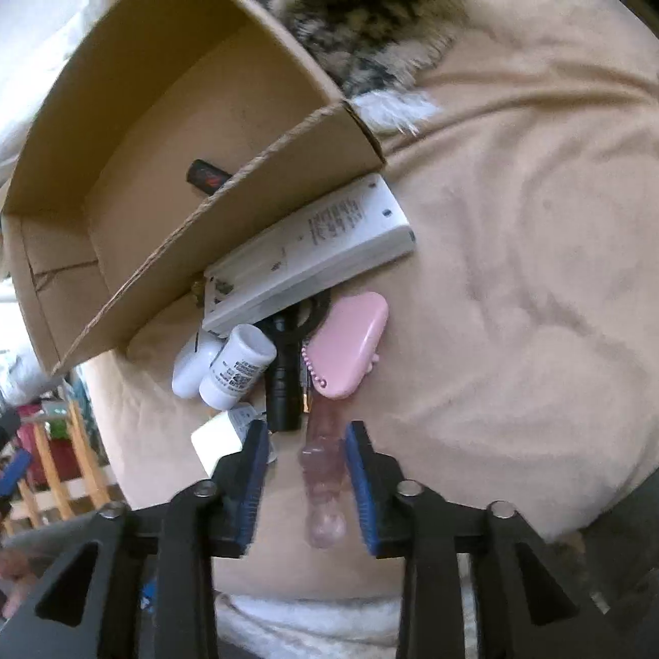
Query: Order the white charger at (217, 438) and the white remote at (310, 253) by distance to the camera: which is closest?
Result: The white remote.
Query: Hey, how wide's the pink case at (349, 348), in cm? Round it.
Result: Approximately 3 cm.
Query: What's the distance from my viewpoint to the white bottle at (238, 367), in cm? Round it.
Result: Approximately 15 cm.
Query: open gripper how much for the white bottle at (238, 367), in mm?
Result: Approximately 24 mm.
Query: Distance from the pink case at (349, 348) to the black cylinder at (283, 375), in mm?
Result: Approximately 40 mm.
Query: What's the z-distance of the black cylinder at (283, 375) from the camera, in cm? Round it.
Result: Approximately 16 cm.
